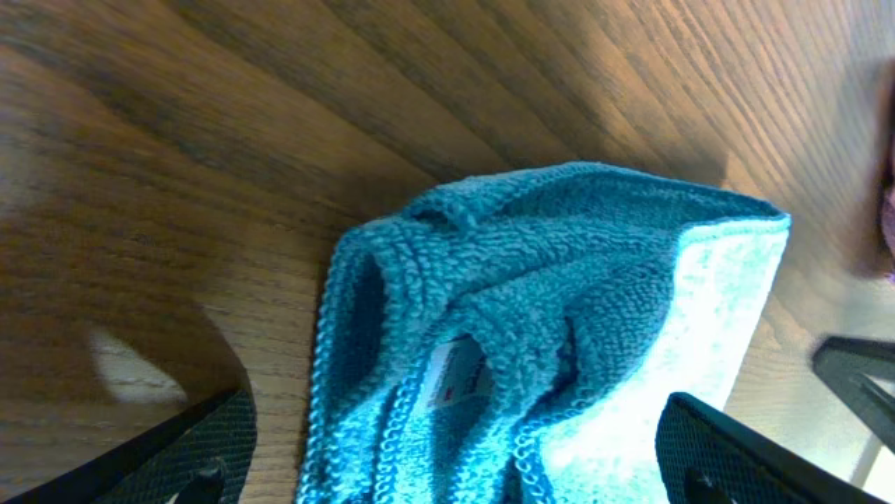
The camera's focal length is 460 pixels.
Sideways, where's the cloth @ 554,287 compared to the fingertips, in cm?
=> right by 2.3 centimeters
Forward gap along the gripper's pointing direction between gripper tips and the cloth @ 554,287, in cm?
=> 1.3 centimeters
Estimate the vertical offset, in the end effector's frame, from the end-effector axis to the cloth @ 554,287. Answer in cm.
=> up by 2.3 centimeters
